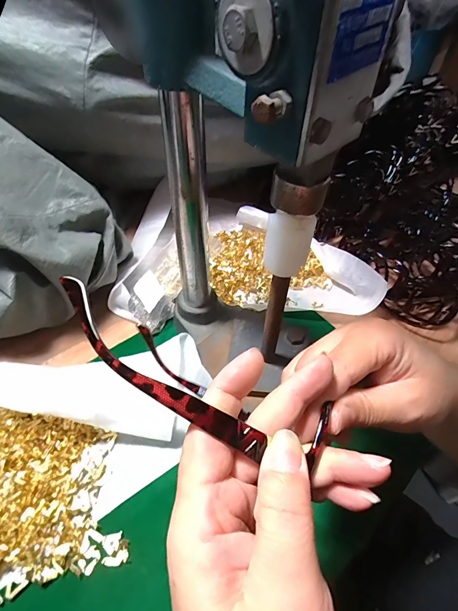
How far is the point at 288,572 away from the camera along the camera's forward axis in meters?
0.112

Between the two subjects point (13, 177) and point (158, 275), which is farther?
point (158, 275)

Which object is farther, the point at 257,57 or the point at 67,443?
the point at 67,443

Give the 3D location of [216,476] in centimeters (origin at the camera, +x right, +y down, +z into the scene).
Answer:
(-0.4, 6.6, 13.5)

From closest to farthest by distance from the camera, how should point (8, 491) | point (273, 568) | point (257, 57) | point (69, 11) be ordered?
point (273, 568) → point (257, 57) → point (8, 491) → point (69, 11)

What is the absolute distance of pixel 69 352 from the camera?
38.5cm

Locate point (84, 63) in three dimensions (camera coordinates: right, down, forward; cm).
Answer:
(-14.4, -24.1, 34.5)

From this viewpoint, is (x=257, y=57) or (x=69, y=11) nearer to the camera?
(x=257, y=57)

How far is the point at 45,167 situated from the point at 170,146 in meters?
0.192

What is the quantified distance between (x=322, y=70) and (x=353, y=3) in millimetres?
22

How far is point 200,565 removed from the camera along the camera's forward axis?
0.119m

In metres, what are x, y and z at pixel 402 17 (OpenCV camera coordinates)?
(0.248, -0.410, 0.476)

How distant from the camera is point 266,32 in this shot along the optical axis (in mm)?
127

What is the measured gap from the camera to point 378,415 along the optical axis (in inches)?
6.85

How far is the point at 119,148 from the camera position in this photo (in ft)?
1.435

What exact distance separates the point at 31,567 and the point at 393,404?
27.6cm

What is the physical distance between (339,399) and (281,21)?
159 mm

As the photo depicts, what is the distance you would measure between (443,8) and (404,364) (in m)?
2.215

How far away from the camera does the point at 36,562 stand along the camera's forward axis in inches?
10.15

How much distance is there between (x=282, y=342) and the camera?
0.345 meters

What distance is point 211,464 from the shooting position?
13.7 centimetres

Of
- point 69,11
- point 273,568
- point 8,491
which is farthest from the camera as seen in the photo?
point 69,11

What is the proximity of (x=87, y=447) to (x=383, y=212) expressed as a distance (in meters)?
0.506
